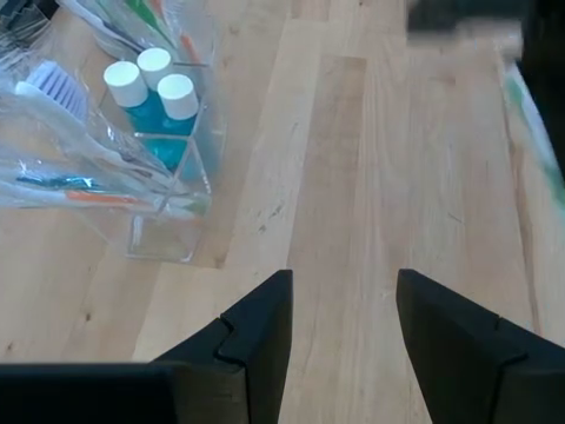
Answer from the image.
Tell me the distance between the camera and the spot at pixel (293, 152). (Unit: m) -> 0.34
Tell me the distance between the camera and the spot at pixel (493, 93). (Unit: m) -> 0.37
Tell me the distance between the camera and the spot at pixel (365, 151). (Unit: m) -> 0.34
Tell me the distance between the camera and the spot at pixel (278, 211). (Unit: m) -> 0.31
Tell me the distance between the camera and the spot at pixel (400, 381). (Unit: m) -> 0.25
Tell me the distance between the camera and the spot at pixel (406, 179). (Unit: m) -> 0.33
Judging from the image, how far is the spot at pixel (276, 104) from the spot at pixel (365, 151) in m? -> 0.10
